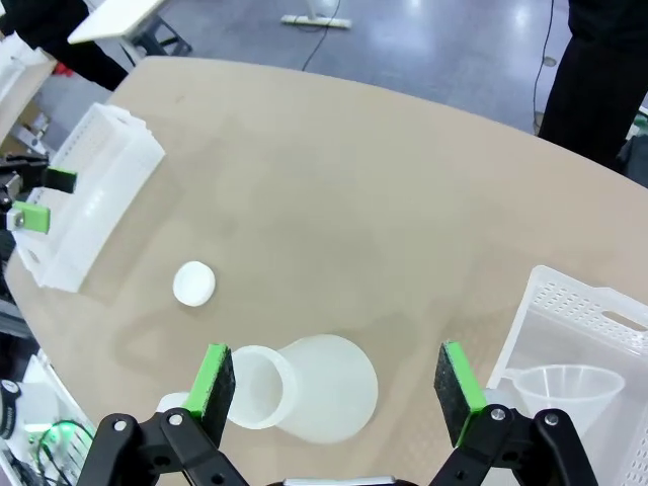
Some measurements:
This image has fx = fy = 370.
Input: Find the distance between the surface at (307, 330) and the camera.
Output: Approx. 364 millimetres
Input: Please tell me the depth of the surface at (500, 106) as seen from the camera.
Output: Approx. 1375 millimetres
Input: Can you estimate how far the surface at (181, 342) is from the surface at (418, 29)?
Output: Approx. 1904 millimetres
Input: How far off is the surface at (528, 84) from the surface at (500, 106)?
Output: Approx. 223 millimetres
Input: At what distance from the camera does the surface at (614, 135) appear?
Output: Approx. 681 millimetres
